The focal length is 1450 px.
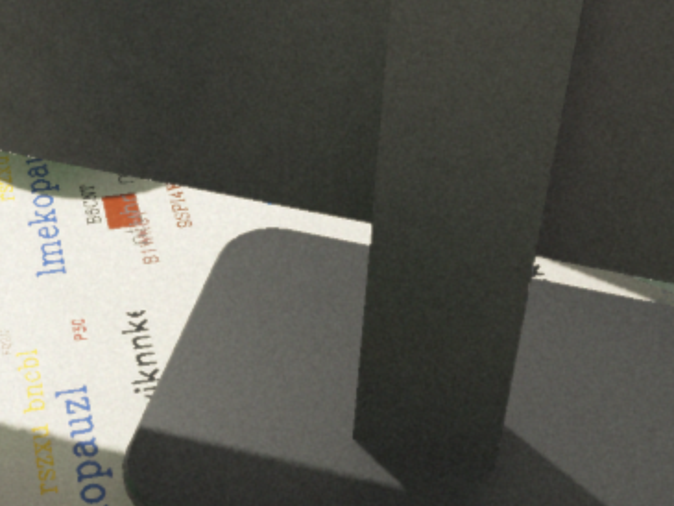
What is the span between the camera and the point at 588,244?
20.08 inches

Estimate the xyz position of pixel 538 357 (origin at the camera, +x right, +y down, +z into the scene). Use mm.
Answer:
(82, 43, 604)

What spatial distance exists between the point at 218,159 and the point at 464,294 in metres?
0.101

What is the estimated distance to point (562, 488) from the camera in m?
0.552

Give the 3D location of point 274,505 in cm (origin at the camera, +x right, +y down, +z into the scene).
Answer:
(-2.3, 9.3, 53.8)

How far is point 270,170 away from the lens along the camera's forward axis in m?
0.523

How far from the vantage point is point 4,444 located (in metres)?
0.565

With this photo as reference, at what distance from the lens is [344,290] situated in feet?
2.059

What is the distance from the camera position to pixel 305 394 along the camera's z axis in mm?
581

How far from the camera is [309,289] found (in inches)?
24.69

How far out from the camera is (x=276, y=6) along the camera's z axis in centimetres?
47.7

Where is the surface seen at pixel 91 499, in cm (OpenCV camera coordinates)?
(-9.3, 9.4, 54.7)

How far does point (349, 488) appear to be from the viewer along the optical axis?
54.6 cm
